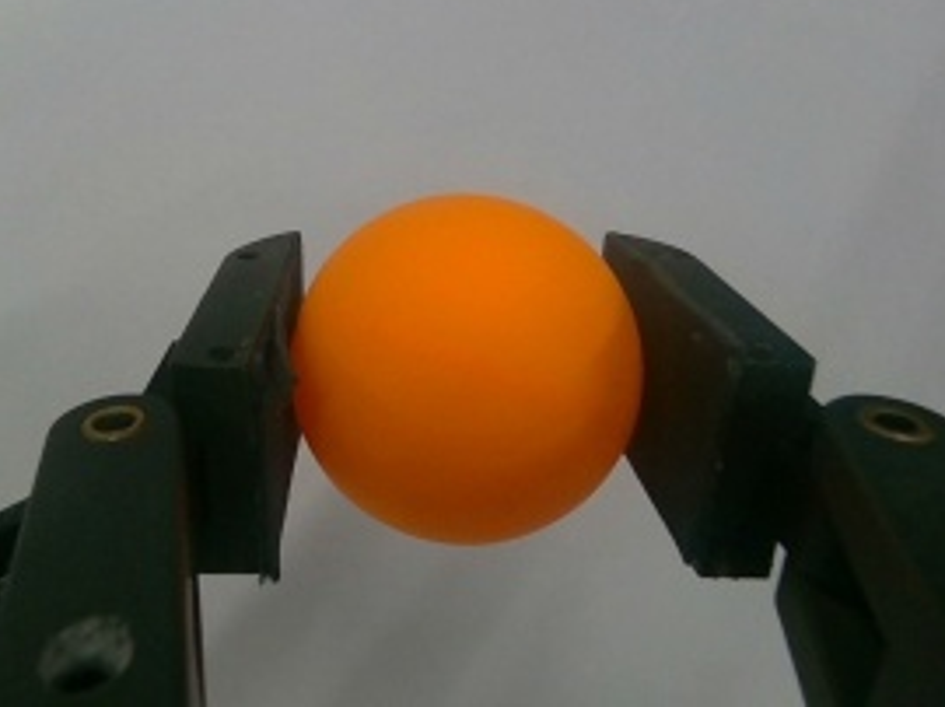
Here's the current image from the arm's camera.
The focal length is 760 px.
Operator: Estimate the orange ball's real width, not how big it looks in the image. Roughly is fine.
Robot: Probably around 4cm.
